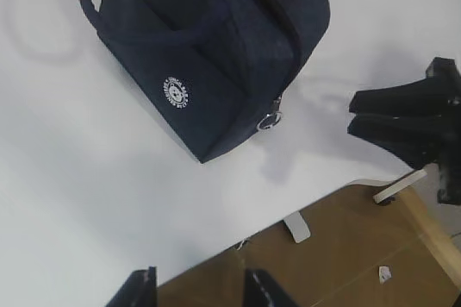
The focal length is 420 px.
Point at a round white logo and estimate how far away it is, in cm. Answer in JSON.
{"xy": [175, 91], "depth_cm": 44.4}
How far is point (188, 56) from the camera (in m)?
0.398
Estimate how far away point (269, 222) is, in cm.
49.0
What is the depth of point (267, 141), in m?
0.527
